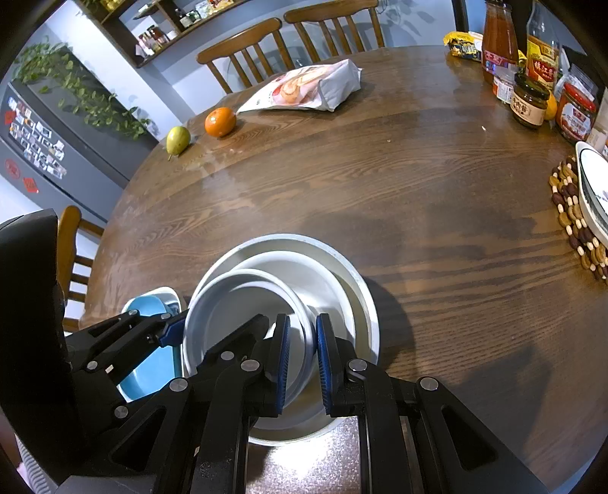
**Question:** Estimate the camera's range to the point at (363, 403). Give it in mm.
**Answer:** The depth is 64 mm.

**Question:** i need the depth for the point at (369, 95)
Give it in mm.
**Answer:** The camera is 289 mm from the point at (369, 95).

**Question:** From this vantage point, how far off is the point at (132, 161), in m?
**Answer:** 1.017 m.

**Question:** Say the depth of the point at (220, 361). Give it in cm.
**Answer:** 9.2 cm.

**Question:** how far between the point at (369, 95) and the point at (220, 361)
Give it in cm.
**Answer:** My estimate is 38.7 cm.

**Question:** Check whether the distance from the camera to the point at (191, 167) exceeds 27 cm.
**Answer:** Yes

